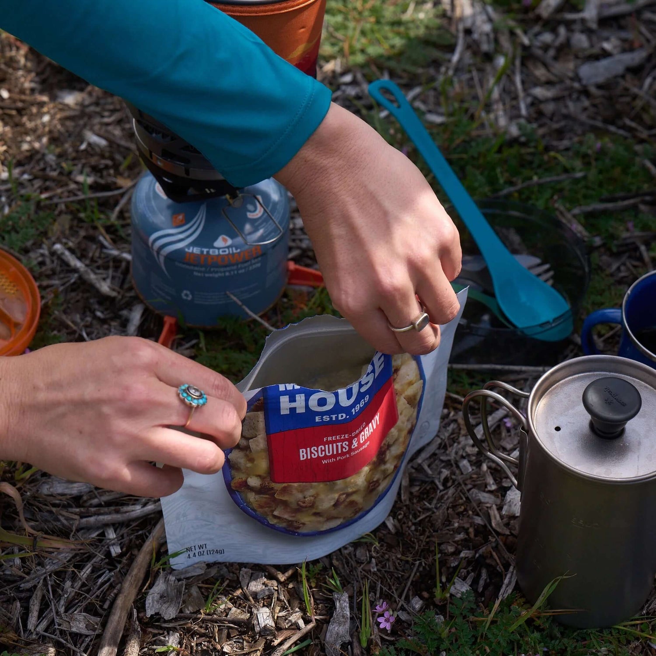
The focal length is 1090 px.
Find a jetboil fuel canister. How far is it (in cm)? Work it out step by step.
Pixel: (209, 251)
Opposite edges: (132, 256), (287, 246)
Apparent span = √((287 - 132)² + (256 - 246)²) = 155 px
Physical span ≈ 10.8 cm
Depth = focal length × physical span / apparent span = 1090 × 10.8 / 155 = 75.9 cm
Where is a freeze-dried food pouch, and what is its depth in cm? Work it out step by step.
Pixel: (312, 448)
Opposite edges: (175, 567), (464, 301)
Apparent span = √((464 - 175)² + (567 - 301)²) = 393 px
Physical span ≈ 23.3 cm
Depth = focal length × physical span / apparent span = 1090 × 23.3 / 393 = 64.6 cm
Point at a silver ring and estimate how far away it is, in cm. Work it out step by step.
Pixel: (414, 324)
Opposite edges: (389, 329), (430, 318)
Apparent span = √((430 - 389)² + (329 - 318)²) = 42 px
Physical span ≈ 2.2 cm
Depth = focal length × physical span / apparent span = 1090 × 2.2 / 42 = 57.1 cm
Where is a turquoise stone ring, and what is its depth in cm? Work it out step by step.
Pixel: (191, 399)
Opposite edges: (188, 425), (190, 385)
Apparent span = √((190 - 188)² + (425 - 385)²) = 40 px
Physical span ≈ 2.0 cm
Depth = focal length × physical span / apparent span = 1090 × 2.0 / 40 = 54.5 cm
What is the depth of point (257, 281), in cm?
77.5
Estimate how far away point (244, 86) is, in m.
0.54
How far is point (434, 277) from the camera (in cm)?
56.4
